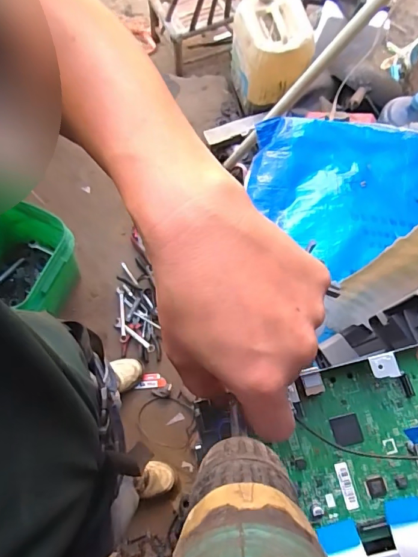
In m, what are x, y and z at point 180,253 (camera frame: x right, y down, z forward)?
(-0.014, -0.012, 0.200)

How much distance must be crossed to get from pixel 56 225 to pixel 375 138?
90.4cm

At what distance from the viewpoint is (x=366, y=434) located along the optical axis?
0.266m

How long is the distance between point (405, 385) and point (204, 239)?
0.560 feet

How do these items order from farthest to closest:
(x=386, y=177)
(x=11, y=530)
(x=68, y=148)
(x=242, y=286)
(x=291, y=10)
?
(x=68, y=148) > (x=291, y=10) > (x=386, y=177) > (x=11, y=530) > (x=242, y=286)

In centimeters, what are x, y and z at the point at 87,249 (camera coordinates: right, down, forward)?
(-43.7, -10.4, 149.8)

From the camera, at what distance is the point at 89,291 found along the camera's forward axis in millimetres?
1461

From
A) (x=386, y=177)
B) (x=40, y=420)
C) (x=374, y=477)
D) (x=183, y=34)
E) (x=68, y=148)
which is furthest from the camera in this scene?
(x=183, y=34)

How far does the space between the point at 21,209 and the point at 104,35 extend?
3.652 feet

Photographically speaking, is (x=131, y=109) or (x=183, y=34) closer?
(x=131, y=109)

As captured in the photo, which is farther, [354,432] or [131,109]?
[354,432]

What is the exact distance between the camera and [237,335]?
19.7cm

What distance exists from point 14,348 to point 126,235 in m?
1.225

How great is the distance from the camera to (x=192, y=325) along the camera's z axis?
203 mm

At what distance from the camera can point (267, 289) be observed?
0.669ft

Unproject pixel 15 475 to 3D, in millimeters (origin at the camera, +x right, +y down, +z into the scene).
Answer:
(-149, 152, 316)

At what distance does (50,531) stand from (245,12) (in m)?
1.531

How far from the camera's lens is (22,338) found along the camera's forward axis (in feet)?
1.079

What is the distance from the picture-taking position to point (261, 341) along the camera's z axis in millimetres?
198

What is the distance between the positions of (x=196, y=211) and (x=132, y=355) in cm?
123.8

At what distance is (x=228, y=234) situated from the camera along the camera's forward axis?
0.203m

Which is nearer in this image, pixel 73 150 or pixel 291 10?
pixel 291 10

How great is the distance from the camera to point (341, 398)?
272 millimetres
